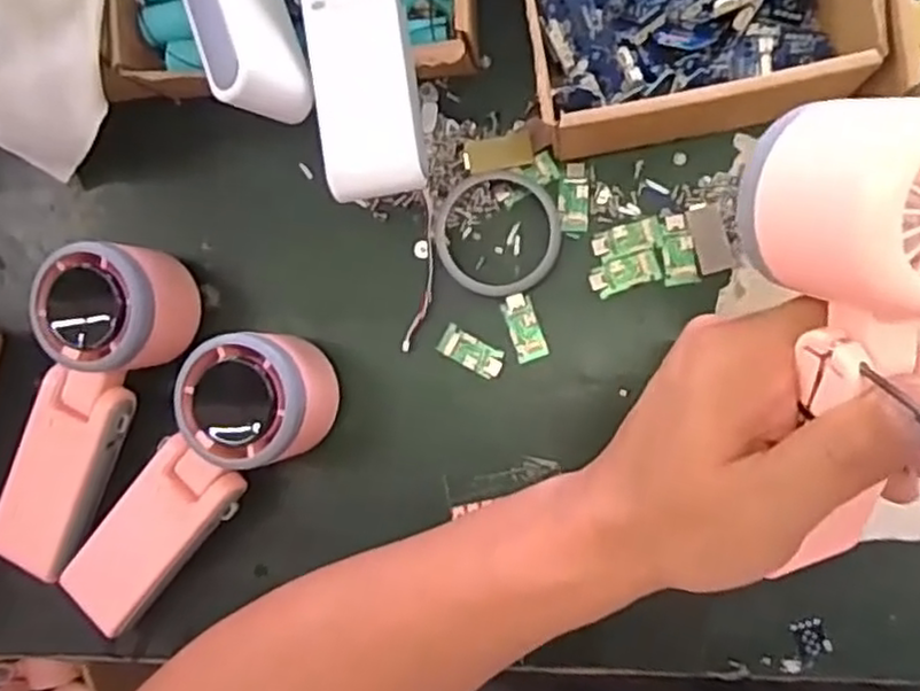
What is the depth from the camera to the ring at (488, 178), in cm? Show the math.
Edge pixels: (433, 235), (561, 235)
Real size parallel to the image plane ~ 6.1 cm
Size in pixels = 561 - 433 = 128 px
Focal length ~ 790 px
Distance = focal length * real size / size in pixels = 790 * 6.1 / 128 = 37.6 cm
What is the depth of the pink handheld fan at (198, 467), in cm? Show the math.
Edge pixels: (61, 587), (312, 344)
Real size parallel to the image plane ~ 16.4 cm
Size in pixels = sqrt((312 - 61)**2 + (587 - 344)**2) = 349 px
Distance = focal length * real size / size in pixels = 790 * 16.4 / 349 = 37.1 cm
